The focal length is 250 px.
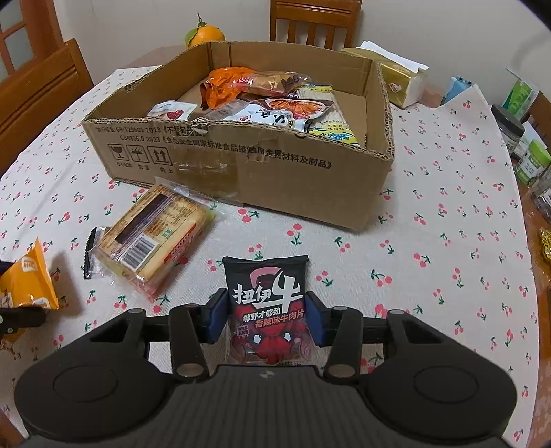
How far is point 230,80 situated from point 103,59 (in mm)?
1742

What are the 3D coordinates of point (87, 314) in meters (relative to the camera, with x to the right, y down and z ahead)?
(-0.139, 0.061, 0.157)

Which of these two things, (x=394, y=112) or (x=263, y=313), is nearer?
(x=263, y=313)

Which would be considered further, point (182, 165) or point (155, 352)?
point (182, 165)

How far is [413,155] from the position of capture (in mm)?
260

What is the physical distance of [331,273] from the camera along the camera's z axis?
0.594 ft

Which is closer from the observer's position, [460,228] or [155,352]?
[155,352]

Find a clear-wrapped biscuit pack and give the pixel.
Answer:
(155,234)

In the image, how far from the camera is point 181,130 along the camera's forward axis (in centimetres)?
15.6

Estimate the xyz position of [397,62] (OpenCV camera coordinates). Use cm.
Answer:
(22.1, -29.0, 31.5)

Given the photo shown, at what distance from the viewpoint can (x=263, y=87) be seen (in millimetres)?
262

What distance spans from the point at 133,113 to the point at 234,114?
0.114m

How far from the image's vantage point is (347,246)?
0.192 meters

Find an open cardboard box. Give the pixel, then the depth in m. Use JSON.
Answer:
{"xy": [282, 179], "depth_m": 0.171}

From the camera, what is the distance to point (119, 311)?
16.1 centimetres

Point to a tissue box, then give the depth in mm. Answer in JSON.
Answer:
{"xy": [403, 81], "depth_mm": 290}

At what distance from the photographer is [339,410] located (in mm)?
43

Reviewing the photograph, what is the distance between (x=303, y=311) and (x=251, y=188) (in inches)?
3.84

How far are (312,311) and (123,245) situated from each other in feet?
0.432

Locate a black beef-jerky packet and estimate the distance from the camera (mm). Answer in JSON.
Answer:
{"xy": [266, 299], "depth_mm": 134}

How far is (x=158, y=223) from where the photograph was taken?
0.174 meters
